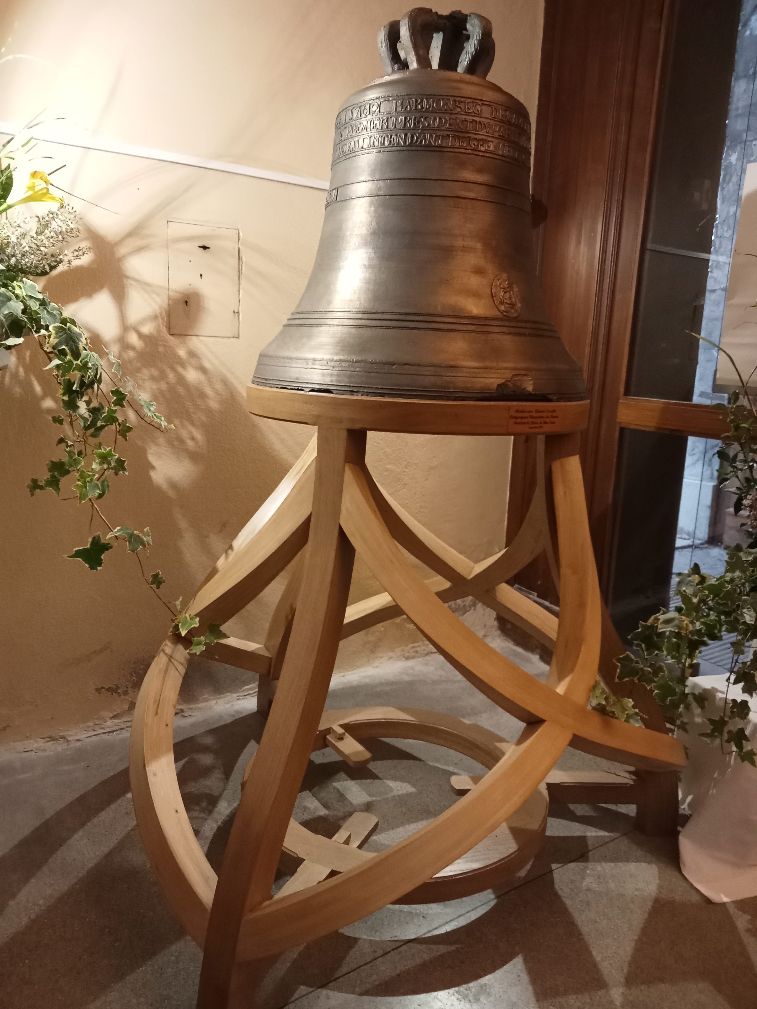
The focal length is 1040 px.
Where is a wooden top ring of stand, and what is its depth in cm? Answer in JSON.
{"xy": [417, 413], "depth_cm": 153.4}
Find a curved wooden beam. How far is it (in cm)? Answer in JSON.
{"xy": [481, 653], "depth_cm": 161.8}
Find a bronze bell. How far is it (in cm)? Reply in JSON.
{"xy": [426, 237], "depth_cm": 164.2}
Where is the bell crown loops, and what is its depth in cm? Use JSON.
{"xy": [437, 42], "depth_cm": 174.1}
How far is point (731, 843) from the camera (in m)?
1.91
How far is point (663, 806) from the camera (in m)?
2.05
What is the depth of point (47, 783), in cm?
217.6
